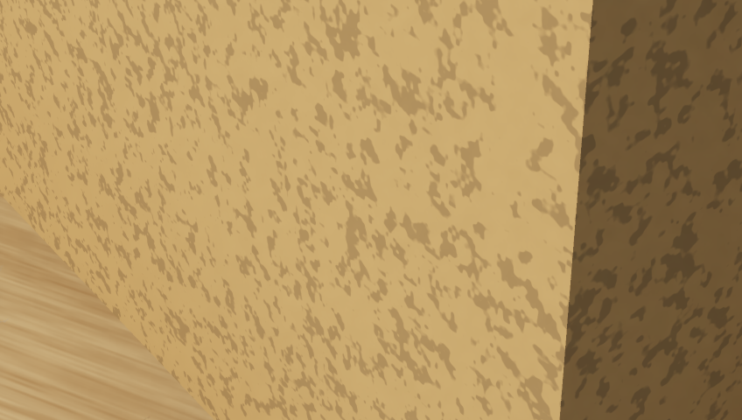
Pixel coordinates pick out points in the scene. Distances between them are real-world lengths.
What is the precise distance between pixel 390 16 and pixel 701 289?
0.062m

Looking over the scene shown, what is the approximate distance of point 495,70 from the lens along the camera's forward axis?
0.189m

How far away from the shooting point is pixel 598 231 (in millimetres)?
191

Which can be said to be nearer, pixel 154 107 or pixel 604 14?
pixel 604 14

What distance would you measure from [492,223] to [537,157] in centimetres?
1.8

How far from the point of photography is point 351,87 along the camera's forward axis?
222 mm

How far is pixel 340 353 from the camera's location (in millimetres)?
259

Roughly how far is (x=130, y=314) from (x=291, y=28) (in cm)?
13.7

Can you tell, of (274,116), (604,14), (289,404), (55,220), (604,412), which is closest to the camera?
(604,14)

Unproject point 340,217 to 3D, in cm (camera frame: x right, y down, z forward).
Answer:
(-0.5, 0.1, 24.0)

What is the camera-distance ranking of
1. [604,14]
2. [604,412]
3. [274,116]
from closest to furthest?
[604,14], [604,412], [274,116]

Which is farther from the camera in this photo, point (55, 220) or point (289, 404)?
point (55, 220)

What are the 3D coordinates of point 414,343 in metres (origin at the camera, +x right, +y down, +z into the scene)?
(0.007, 0.022, 0.234)

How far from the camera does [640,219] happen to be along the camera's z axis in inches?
7.70

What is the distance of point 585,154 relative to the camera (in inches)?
7.14

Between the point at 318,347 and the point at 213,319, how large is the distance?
45 millimetres

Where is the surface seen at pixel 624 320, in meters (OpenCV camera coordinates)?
(0.037, 0.016, 0.205)

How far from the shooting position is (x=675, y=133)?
0.191 m

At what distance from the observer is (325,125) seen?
233mm

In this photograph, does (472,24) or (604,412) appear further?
(604,412)

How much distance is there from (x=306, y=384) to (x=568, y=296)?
9.4cm

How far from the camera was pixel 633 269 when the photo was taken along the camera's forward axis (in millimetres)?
200

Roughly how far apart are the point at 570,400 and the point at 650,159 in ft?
0.127
